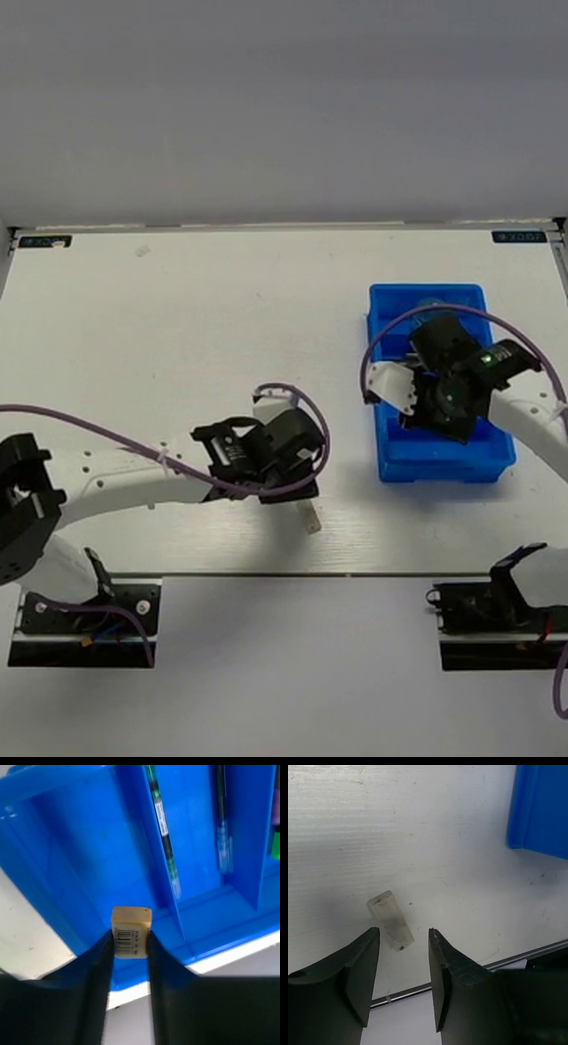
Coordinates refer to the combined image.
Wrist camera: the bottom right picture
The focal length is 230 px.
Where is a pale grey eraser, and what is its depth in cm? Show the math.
Location: (390, 920)
Edge pixels: (382, 926), (403, 916)
Size in the image = √((403 - 382)² + (926 - 916)²) = 23 px
Actual size ≈ 1.9 cm
Distance = focal length · actual size / size in the image = 230 · 1.9 / 23 = 19.0 cm
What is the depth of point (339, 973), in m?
0.075
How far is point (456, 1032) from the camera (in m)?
0.068
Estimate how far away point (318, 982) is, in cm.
6.0
